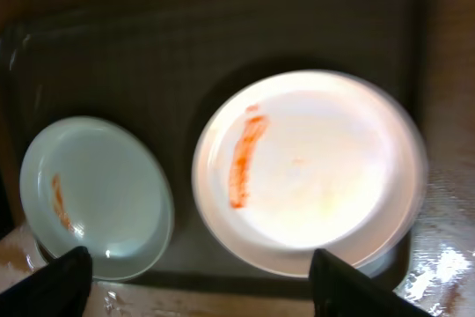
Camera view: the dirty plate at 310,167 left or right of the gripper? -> right
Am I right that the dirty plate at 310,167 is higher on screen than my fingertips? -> yes
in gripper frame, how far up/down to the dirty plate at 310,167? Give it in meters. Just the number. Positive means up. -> -0.048
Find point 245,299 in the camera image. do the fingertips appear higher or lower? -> higher
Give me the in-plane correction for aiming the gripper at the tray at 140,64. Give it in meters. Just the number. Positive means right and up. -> [-0.061, 0.037]
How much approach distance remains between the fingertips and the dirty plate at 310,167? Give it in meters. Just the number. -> 0.168
